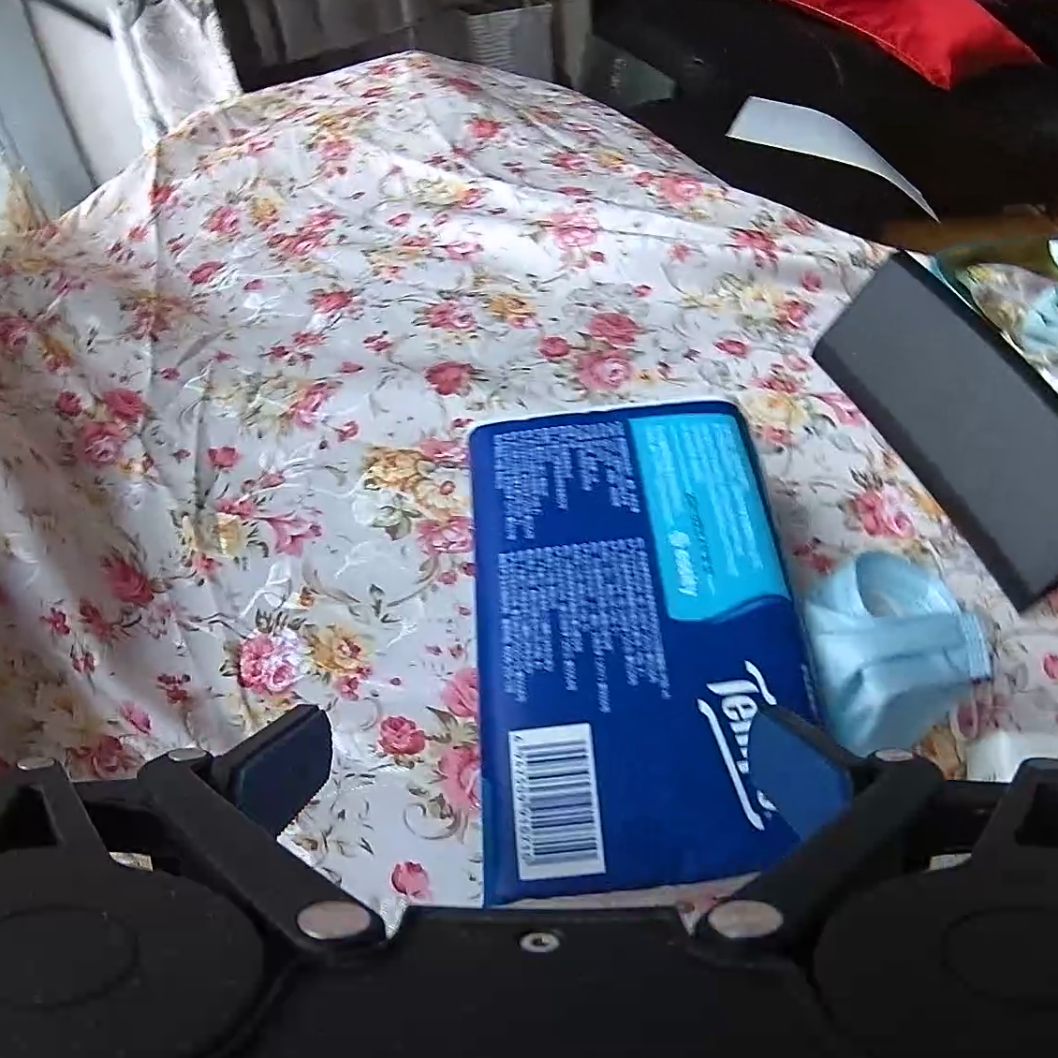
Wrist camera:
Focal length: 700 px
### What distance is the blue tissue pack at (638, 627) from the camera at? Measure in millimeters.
180

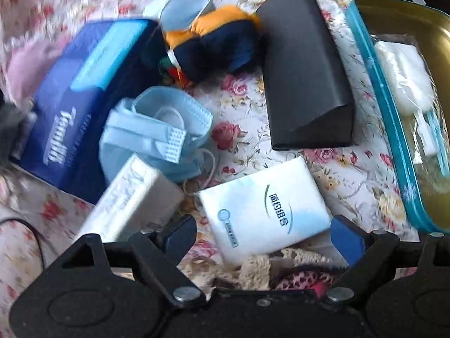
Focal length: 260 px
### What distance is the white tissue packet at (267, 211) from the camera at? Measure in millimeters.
145

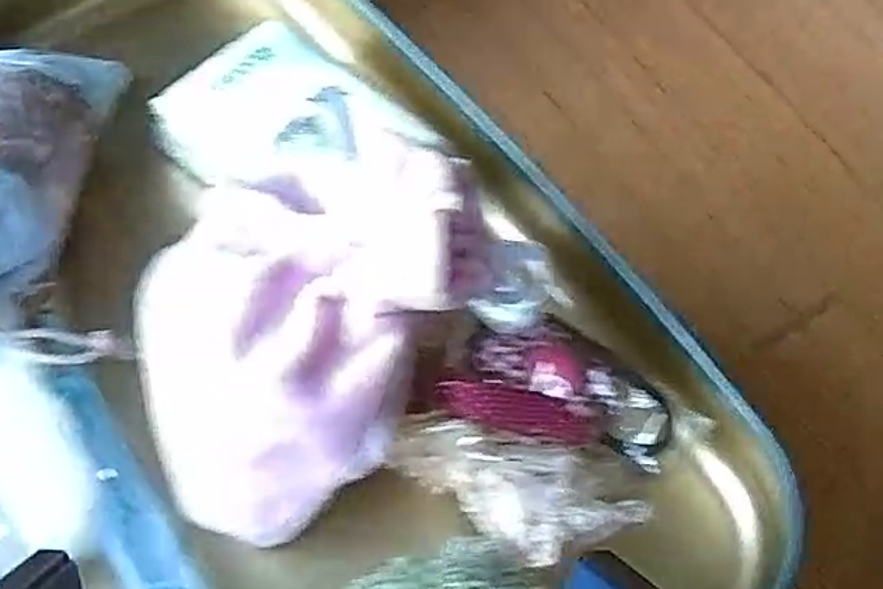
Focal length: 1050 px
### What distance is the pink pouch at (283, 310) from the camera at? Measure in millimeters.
218

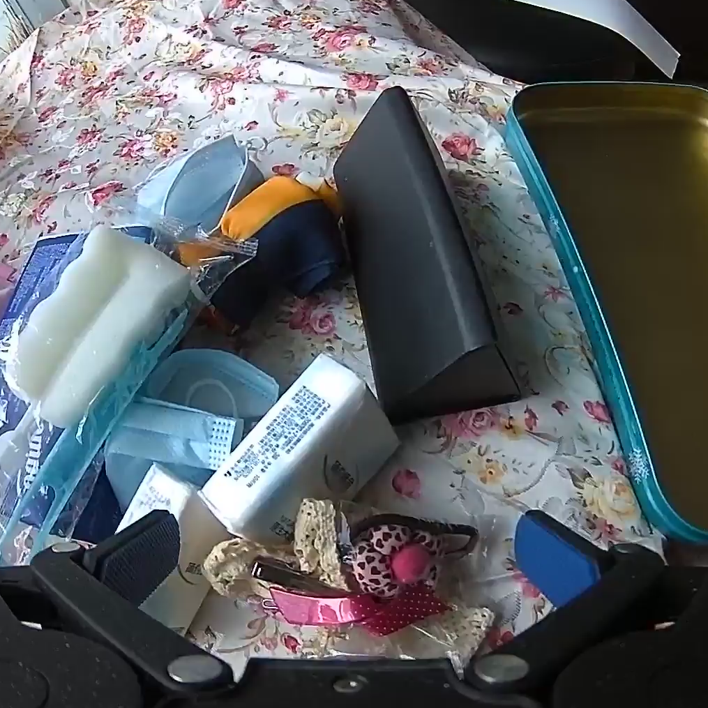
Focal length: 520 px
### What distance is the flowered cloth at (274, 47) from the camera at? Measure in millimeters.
369

